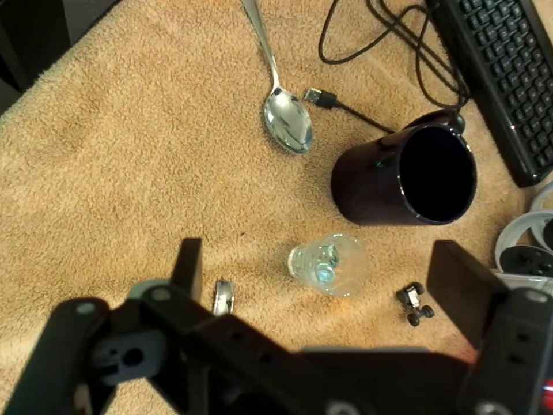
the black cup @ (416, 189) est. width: 7 cm.
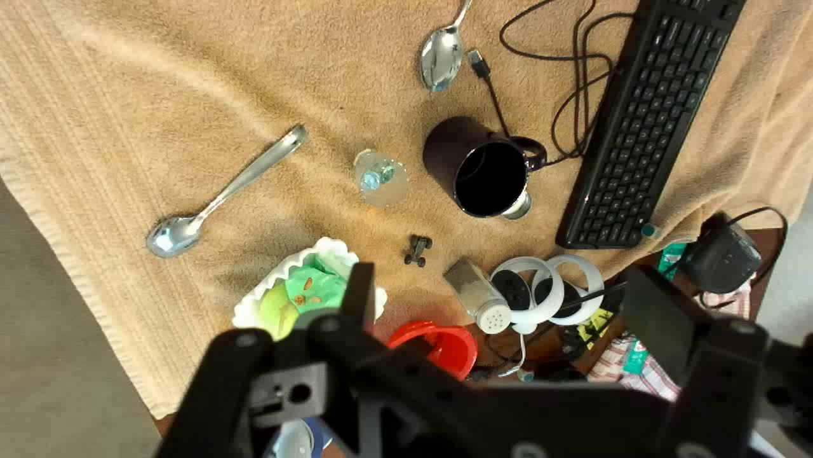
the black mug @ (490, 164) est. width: 12 cm.
